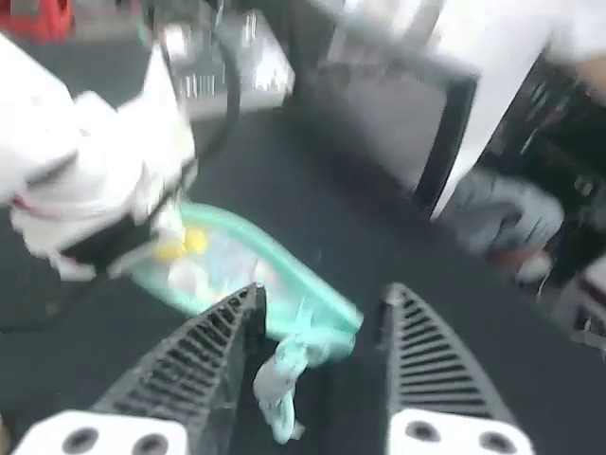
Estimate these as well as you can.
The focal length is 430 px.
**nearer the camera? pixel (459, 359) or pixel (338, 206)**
pixel (459, 359)

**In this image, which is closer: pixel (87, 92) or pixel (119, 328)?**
pixel (119, 328)

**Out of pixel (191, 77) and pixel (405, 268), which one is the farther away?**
pixel (191, 77)

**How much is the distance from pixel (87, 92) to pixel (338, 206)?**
approximately 31.8cm

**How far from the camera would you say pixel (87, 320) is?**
approximately 33.8cm

